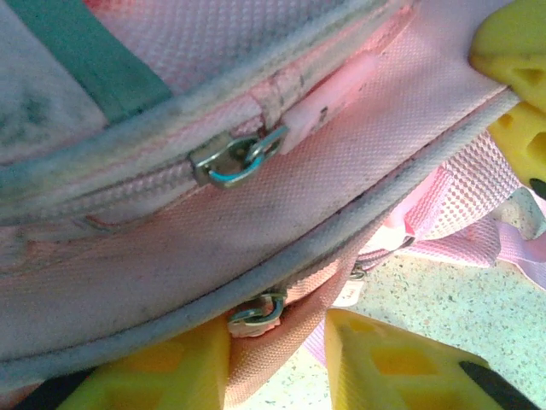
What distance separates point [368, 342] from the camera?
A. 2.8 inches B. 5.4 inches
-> A
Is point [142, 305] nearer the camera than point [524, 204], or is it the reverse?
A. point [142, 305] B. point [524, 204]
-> A
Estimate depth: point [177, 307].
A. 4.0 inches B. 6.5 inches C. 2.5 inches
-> C
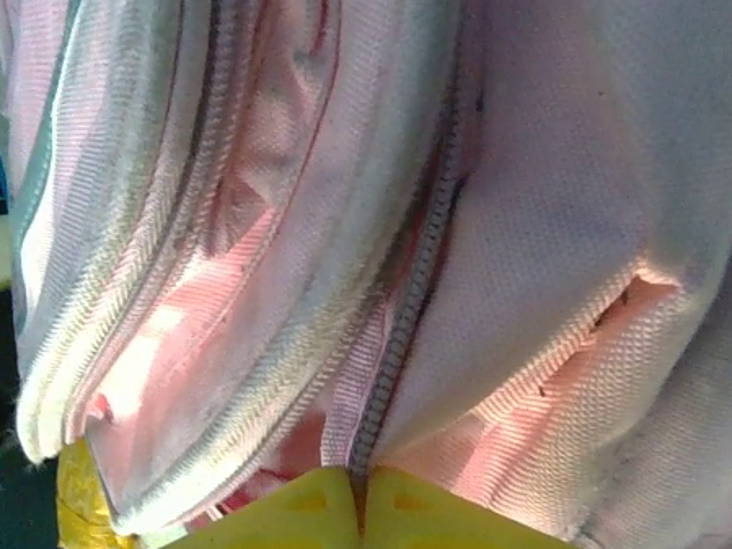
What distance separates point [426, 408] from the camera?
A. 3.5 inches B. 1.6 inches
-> A
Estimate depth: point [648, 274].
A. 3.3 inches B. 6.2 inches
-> A
